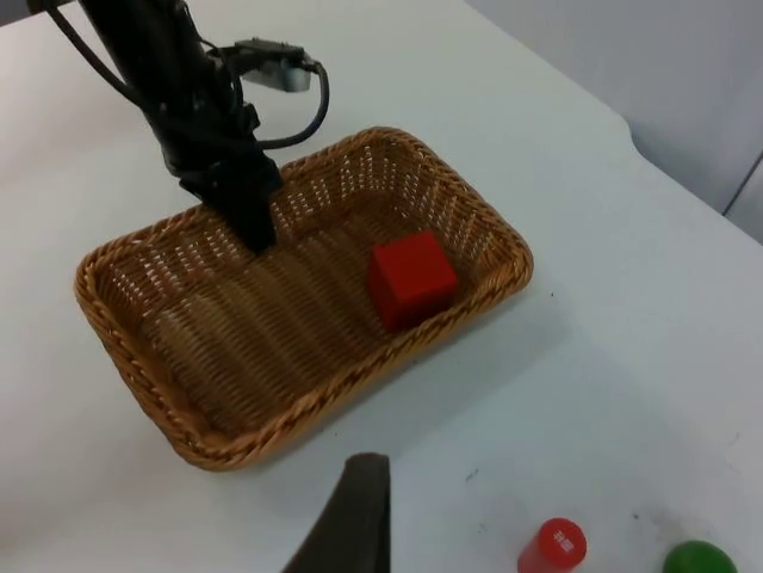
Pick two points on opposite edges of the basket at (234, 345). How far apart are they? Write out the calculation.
True size ≈ 29.1 cm
Edges: (128, 387), (456, 173)
Apparent size = √((456 - 128)² + (387 - 173)²) = 392 px
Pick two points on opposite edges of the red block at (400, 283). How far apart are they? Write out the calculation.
True size ≈ 6.6 cm
Edges: (371, 295), (450, 265)
Apparent size = √((450 - 371)² + (295 - 265)²) = 85 px
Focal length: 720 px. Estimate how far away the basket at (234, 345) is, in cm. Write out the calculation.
Distance = focal length · true size / apparent size = 720 · 29.1 / 392 = 53.4 cm
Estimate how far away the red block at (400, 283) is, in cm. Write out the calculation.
Distance = focal length · true size / apparent size = 720 · 6.6 / 85 = 55.9 cm
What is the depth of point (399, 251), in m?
0.526
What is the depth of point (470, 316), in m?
0.509
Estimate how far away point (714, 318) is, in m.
0.595
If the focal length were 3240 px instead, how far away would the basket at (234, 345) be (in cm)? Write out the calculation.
Distance = focal length · true size / apparent size = 3240 · 29.1 / 392 = 240.5 cm
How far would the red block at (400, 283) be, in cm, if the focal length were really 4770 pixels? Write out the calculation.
Distance = focal length · true size / apparent size = 4770 · 6.6 / 85 = 370.4 cm
